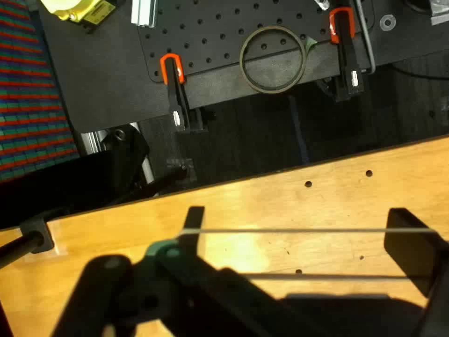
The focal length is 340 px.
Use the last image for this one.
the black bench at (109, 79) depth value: 57 cm
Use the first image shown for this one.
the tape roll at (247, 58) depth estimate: 51 cm
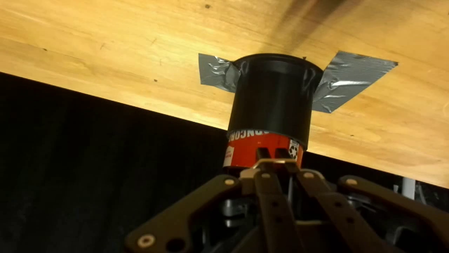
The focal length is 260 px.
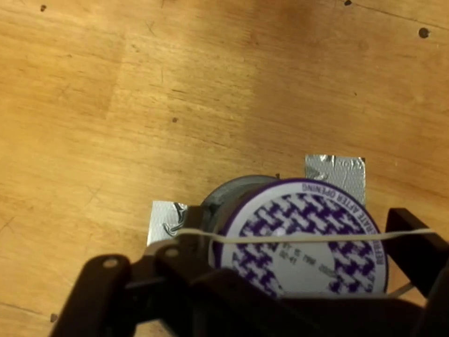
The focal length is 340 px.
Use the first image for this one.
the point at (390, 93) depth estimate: 115 cm
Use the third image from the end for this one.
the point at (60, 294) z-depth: 59 cm
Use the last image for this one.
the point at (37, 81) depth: 27 cm
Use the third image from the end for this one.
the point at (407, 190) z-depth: 44 cm
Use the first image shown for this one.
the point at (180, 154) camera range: 133 cm
